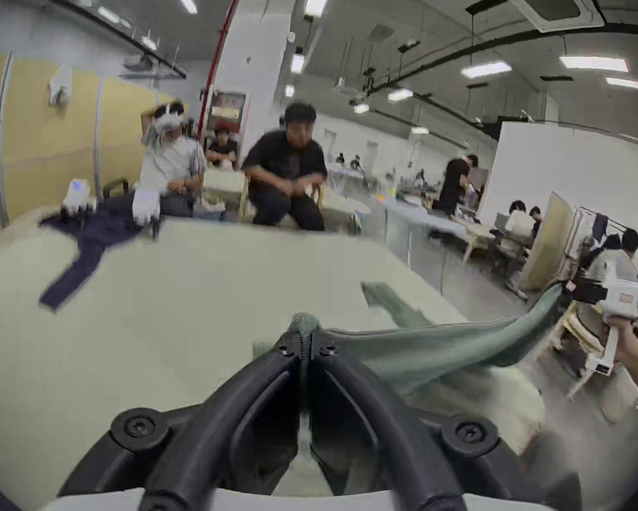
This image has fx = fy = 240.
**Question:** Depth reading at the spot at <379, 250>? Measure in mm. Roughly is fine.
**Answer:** 1098 mm.

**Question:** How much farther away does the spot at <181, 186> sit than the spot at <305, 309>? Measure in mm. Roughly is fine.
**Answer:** 555 mm.

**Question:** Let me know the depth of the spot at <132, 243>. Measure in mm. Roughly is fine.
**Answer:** 612 mm.

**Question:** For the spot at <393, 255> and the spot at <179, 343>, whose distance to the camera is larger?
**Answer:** The spot at <393, 255>.

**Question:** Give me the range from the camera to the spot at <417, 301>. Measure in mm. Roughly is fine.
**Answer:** 767 mm.

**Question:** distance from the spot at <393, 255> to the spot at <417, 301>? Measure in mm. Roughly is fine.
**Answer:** 348 mm.

